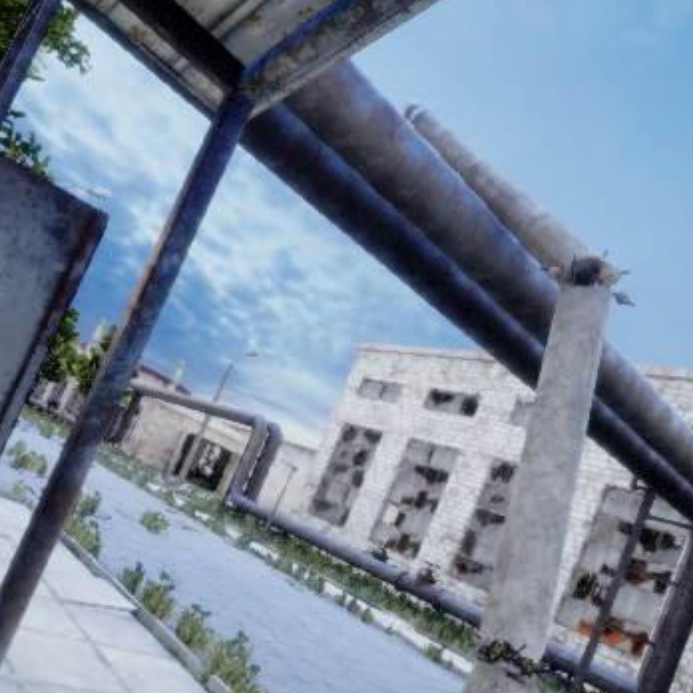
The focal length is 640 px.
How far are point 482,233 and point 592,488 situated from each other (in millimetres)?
19631

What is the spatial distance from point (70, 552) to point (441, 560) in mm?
20202

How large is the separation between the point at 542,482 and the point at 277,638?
5.72 m

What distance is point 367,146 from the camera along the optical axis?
569 centimetres

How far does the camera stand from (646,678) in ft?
36.3

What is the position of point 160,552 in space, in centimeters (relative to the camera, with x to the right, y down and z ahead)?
(-366, 406, 1167)

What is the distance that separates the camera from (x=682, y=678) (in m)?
19.3

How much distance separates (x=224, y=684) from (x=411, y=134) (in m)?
5.13

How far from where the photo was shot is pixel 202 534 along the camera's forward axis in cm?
1801

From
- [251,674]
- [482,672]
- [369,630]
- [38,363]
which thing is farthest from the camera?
[369,630]

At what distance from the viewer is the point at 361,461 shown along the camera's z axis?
35.7 metres

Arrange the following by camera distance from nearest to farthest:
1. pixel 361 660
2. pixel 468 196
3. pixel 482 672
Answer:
pixel 482 672
pixel 468 196
pixel 361 660

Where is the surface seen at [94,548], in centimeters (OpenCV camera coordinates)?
(-361, 290, 838)

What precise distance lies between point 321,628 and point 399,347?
73.9 ft

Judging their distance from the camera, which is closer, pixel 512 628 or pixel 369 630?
pixel 512 628

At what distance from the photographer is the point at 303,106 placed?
5.37 m

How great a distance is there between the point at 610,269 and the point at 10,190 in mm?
5166

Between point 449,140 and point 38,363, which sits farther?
point 449,140

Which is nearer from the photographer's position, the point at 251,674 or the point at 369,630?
the point at 251,674

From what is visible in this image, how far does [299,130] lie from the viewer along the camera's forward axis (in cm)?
628

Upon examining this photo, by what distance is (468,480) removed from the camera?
2709 cm

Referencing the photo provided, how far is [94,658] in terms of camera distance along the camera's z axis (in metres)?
4.92

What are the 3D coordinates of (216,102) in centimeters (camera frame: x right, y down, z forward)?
(-44, -77, 214)
